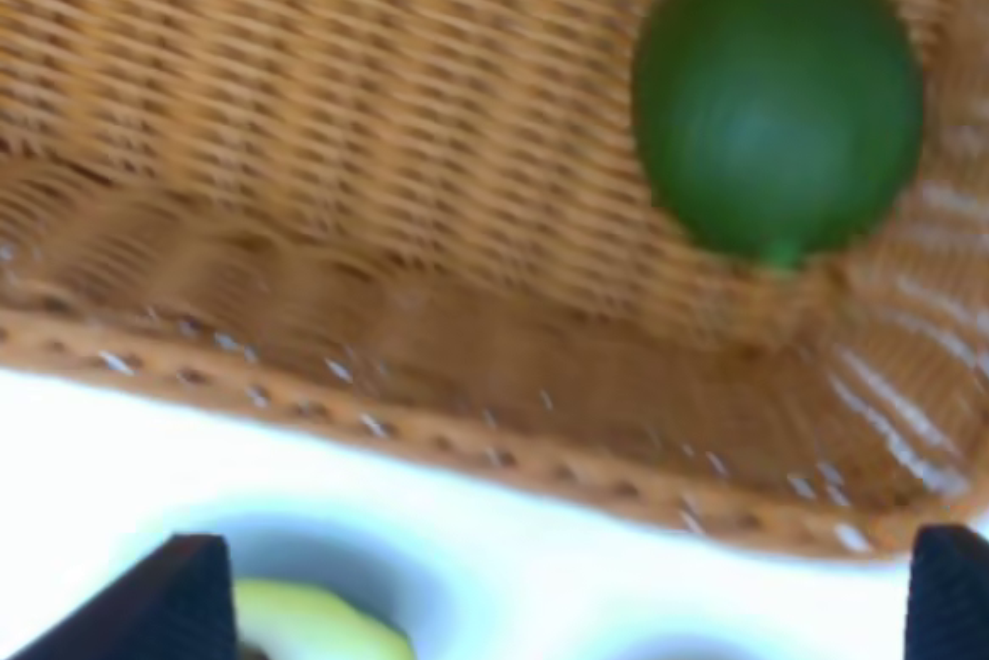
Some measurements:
Is the green fruit near [777, 77] on the gripper's line, within 2.6 centimetres?
[A] Yes [B] No
[B] No
How far in front of the end effector tip, along its axis, is the green fruit near [777, 77]?
[A] 5.7 centimetres [B] 11.0 centimetres
[B] 11.0 centimetres
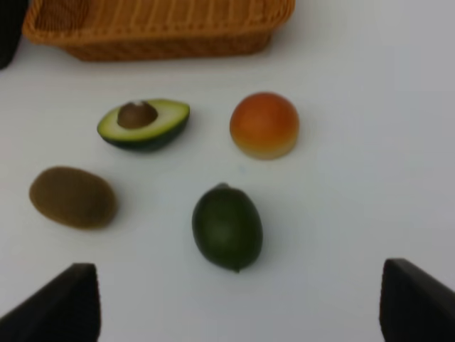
How far in front of the end effector tip, along its axis, is the brown kiwi near [72, 196]?
[A] 72.2 centimetres [B] 41.4 centimetres [C] 13.6 centimetres [D] 23.7 centimetres
[D] 23.7 centimetres
